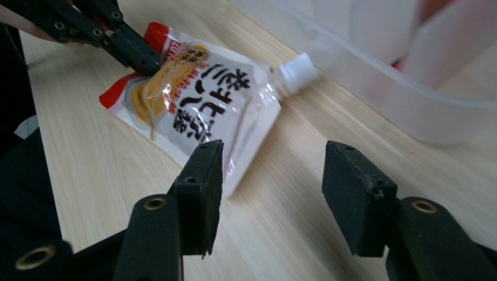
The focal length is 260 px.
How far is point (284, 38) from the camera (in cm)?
17.6
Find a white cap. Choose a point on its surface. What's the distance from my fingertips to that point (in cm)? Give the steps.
Where the fingertips would meet: at (268, 155), depth ~ 11.2 cm
White cap: at (299, 72), depth ~ 15.4 cm
Forward = object depth - fingertip depth = 15.4 - 11.2 = 4.2 cm
Right of the fingertips ~ 2.2 cm
Down from the fingertips ~ -4.8 cm
Distance = sqrt(forward**2 + right**2 + down**2) = sqrt(4.2**2 + 2.2**2 + (-4.8)**2) = 6.7 cm
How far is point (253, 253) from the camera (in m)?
0.14
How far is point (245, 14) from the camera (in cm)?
21.5
